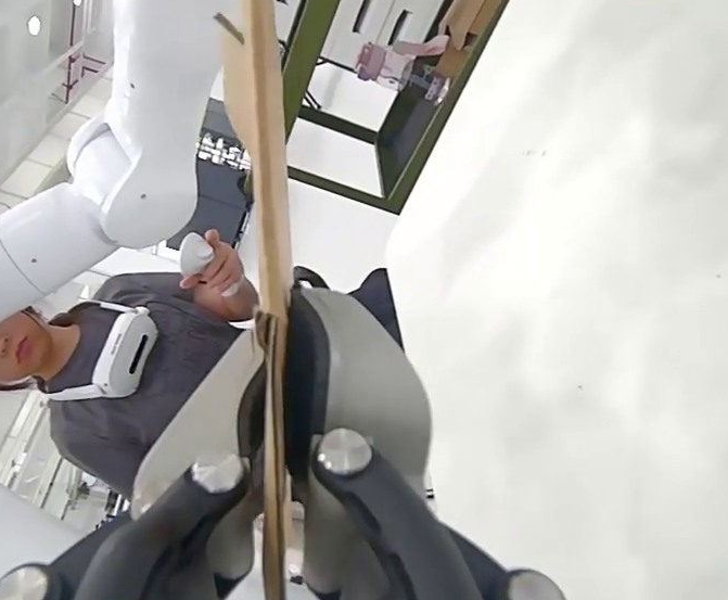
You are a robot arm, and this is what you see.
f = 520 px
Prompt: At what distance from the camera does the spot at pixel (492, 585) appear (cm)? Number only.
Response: 7.1

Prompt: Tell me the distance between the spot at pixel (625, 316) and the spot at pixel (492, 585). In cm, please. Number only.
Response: 28.2

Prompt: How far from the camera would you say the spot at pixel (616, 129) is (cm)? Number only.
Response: 36.0

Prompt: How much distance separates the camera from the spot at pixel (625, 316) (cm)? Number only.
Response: 31.7

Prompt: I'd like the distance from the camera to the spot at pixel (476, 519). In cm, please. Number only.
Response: 40.0

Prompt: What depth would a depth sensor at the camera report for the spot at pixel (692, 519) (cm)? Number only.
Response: 24.5

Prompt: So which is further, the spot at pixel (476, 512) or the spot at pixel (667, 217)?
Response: spot at pixel (476, 512)

